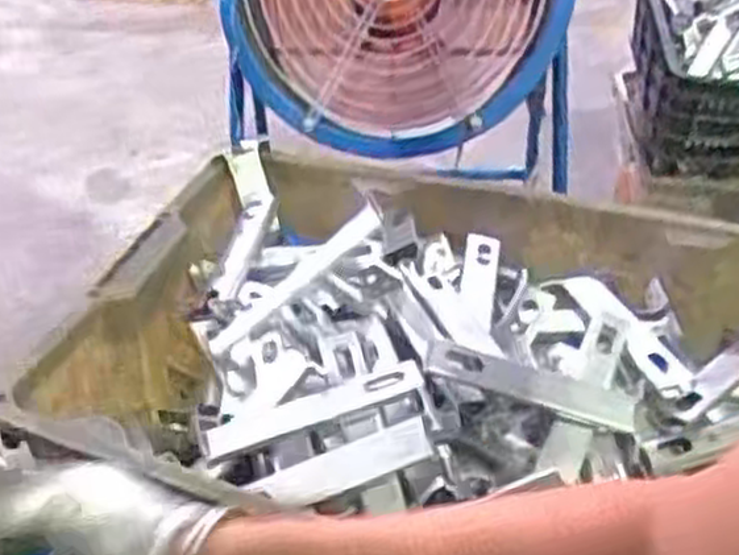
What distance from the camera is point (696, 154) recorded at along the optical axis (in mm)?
1694

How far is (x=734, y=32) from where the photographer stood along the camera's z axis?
1669mm

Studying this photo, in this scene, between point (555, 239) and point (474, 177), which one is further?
point (474, 177)

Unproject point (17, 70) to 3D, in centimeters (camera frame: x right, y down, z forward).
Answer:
(-93.4, -54.3, 267.2)

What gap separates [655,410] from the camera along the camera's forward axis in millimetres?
732

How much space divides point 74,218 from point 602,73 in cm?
136.2

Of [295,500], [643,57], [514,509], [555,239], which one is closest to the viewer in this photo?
[514,509]

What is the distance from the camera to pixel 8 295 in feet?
6.360

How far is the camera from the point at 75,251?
81.14 inches

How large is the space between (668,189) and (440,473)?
1213 mm

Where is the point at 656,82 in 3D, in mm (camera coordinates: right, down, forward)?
(468, -314, 1681)

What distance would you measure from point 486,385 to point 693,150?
44.19 inches

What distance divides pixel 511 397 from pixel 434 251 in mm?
133

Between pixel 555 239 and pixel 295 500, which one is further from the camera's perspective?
pixel 555 239

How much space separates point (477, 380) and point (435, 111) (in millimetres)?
838

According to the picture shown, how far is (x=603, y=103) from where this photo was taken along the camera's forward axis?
8.457 ft

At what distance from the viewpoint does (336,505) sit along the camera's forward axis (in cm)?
65.9

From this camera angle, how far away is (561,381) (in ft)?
2.359

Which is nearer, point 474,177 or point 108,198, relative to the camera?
point 474,177

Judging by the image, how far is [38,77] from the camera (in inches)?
103.23

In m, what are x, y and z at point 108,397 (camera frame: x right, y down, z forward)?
(-0.210, 0.097, 0.787)

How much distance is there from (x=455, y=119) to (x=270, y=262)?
2.301 feet

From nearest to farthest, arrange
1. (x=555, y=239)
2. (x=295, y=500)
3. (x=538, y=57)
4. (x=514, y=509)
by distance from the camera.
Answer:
(x=514, y=509) < (x=295, y=500) < (x=555, y=239) < (x=538, y=57)
